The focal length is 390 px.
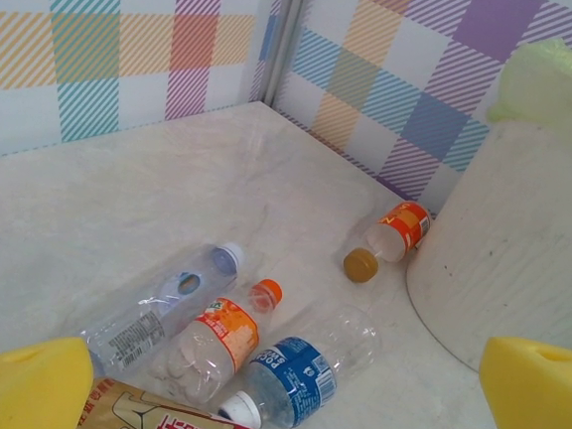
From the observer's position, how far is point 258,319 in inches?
14.04

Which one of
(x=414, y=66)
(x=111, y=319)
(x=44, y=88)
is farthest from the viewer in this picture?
(x=414, y=66)

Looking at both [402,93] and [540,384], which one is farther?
[402,93]

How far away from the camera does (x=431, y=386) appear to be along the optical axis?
0.41 meters

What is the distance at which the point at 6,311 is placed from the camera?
1.114 feet

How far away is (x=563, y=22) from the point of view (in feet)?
1.66

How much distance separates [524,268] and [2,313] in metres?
0.47

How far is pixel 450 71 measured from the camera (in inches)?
24.09

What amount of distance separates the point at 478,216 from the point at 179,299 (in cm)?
30.3

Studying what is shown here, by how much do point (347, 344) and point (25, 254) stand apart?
1.124 feet

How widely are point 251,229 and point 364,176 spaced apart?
0.930 ft

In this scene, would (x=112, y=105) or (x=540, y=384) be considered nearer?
(x=540, y=384)

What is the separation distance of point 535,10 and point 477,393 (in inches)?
19.47

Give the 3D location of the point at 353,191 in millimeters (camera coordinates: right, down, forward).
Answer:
(112, -39, 655)

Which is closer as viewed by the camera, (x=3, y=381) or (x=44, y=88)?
(x=3, y=381)

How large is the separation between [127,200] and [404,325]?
0.37 metres

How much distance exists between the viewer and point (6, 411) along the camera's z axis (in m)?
0.07

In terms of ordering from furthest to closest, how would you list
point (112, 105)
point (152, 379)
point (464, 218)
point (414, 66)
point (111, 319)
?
point (414, 66), point (112, 105), point (464, 218), point (111, 319), point (152, 379)

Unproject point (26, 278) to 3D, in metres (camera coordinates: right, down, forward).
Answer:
(-0.249, 0.061, 0.369)

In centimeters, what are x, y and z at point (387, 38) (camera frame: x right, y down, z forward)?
(17.2, -29.8, 65.5)

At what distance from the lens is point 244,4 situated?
2.145 feet

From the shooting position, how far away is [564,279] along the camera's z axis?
1.117ft

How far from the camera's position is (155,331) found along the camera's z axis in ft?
1.04
